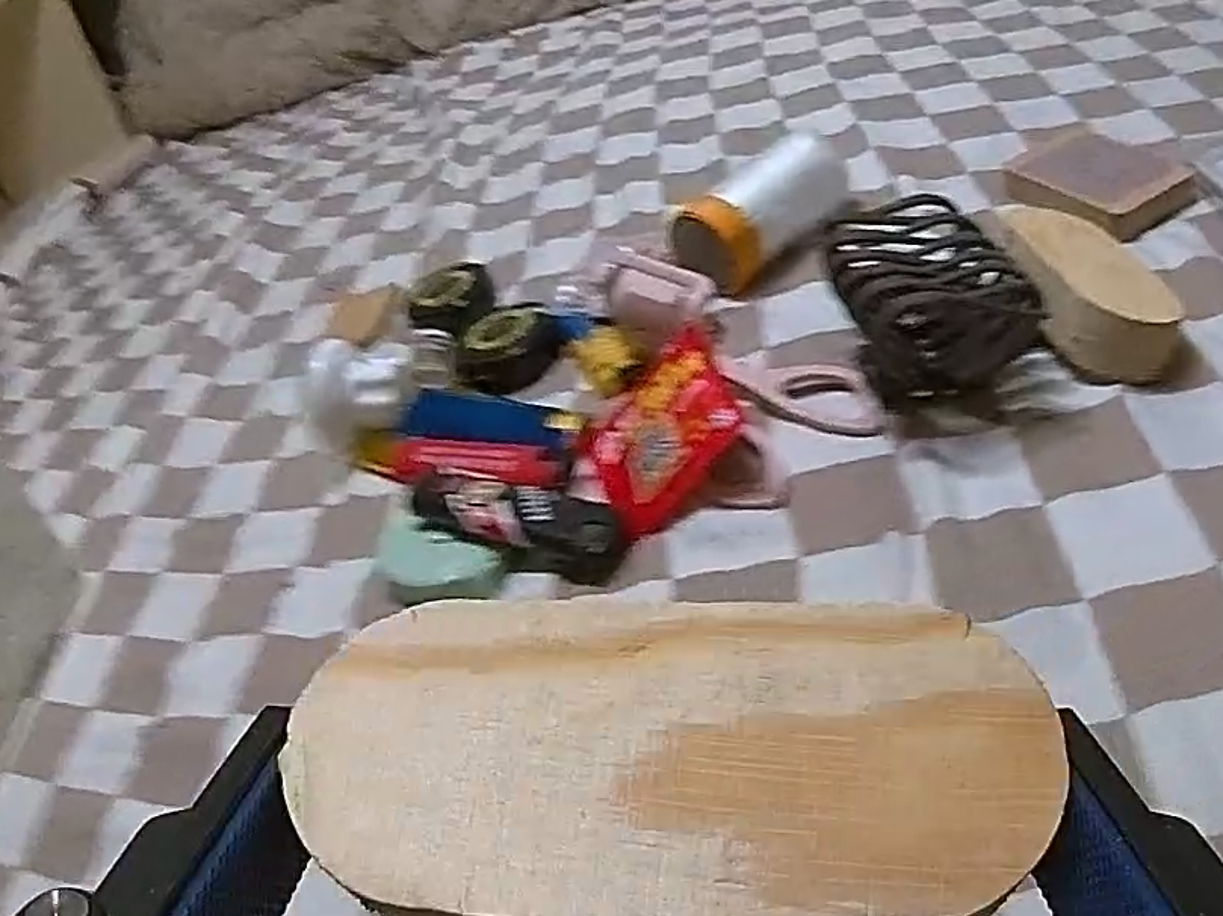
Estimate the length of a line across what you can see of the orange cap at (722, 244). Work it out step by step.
Actual span ≈ 4.3 cm
Opposite edges: (675, 213), (760, 269)
Span in the image = √((760 − 675)² + (269 − 213)²) = 102 px
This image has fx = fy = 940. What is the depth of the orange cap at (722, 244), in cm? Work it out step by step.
Distance from the camera = focal length × actual span ÷ span in the image = 940 × 4.3 ÷ 102 = 39.6 cm
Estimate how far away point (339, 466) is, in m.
0.393
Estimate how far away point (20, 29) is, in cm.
84.7
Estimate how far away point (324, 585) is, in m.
0.329
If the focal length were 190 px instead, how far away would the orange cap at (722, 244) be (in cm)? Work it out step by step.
Distance from the camera = focal length × actual span ÷ span in the image = 190 × 4.3 ÷ 102 = 8.0 cm
